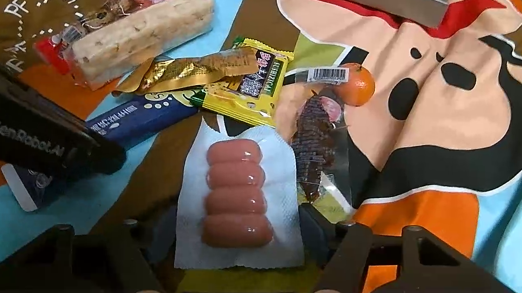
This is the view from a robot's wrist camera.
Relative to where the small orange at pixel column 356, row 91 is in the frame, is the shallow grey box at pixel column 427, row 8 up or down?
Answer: up
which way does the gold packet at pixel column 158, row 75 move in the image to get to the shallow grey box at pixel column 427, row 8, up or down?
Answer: up
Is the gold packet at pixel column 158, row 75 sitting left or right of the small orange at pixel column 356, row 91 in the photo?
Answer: left
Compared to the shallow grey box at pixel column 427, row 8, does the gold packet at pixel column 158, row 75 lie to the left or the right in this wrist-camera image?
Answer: left
